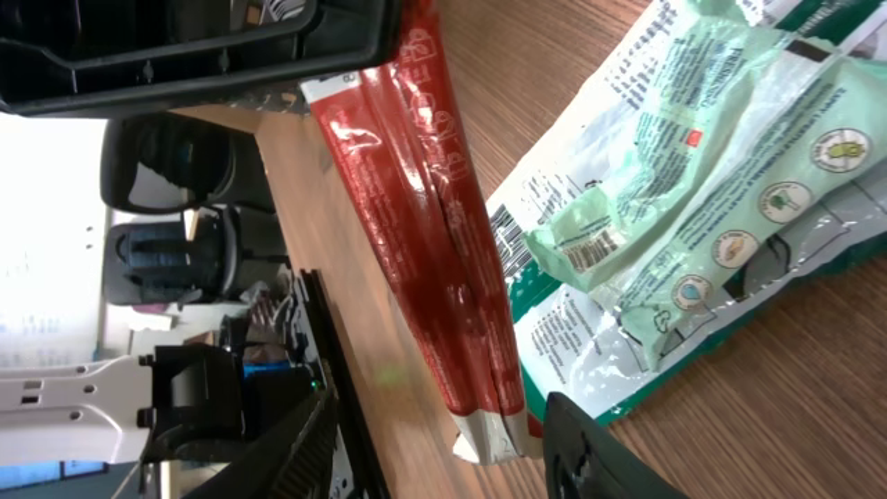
To aim at the pale green packet at <599, 234>, where should the TCP go, across and up or down? Tell me briefly.
The offset is 65 mm right and 0 mm up.
distance from camera to the pale green packet at <599, 234>? Tell me briefly.
Close to 183 mm.
